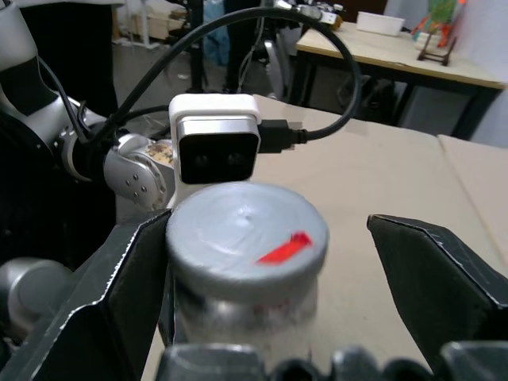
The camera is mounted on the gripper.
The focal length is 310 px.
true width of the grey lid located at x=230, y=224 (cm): 4.2
